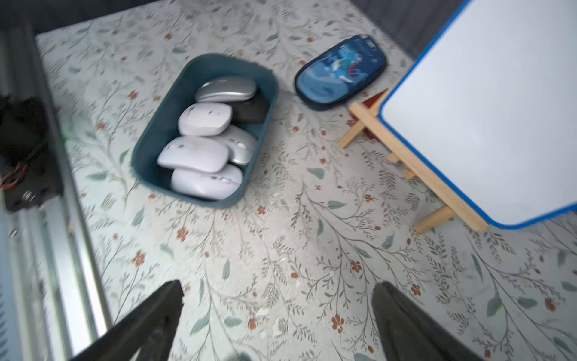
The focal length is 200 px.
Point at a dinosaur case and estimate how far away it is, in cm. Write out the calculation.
Position in the image: (351, 64)
Opposite edges: (325, 51), (354, 94)
Size in the image = √((354 − 325)² + (94 − 51)²) = 52 px
True size ≈ 10.5 cm
Depth = focal length × true size / size in the image = 200 × 10.5 / 52 = 40.4 cm
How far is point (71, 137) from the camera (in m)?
0.350
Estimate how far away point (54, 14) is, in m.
0.443
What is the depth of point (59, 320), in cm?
25.8
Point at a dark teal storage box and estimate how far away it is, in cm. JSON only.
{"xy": [209, 66], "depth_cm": 36.3}
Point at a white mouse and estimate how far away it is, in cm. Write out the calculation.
Position in the image: (195, 153)
Opposite edges: (162, 150), (227, 158)
Size in the image = √((227 − 162)² + (158 − 150)²) = 65 px
True size ≈ 10.2 cm
Depth = focal length × true size / size in the image = 200 × 10.2 / 65 = 31.4 cm
